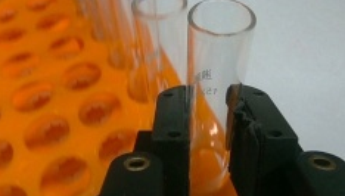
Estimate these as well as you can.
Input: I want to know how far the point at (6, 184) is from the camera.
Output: The camera is 113 millimeters from the point at (6, 184).
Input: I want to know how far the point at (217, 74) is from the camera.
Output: The camera is 81 millimeters from the point at (217, 74).
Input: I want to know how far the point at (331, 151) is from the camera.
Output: The camera is 170 millimeters from the point at (331, 151).
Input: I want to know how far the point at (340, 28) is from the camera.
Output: The camera is 233 millimeters from the point at (340, 28).
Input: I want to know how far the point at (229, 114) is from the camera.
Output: The camera is 88 millimeters from the point at (229, 114).
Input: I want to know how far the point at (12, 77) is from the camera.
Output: The camera is 148 millimeters from the point at (12, 77).
